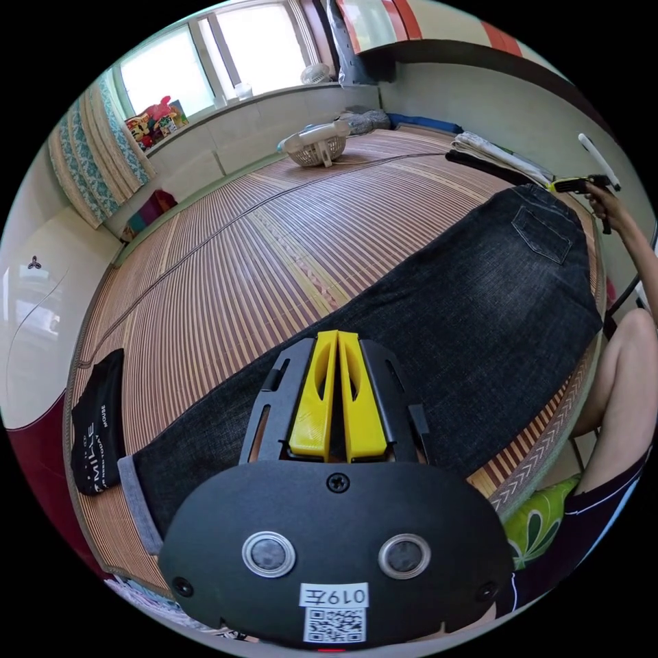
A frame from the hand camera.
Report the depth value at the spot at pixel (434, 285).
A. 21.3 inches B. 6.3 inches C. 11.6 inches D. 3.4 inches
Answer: C
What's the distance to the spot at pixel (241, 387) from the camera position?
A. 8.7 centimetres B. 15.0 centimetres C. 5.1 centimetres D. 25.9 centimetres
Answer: D
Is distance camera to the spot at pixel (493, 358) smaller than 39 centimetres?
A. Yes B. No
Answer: A
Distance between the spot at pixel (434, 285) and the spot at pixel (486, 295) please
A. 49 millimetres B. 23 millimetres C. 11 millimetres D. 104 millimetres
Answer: D
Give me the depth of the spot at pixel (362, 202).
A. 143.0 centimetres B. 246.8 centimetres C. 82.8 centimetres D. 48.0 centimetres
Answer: D
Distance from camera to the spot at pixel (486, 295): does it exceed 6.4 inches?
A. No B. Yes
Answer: B
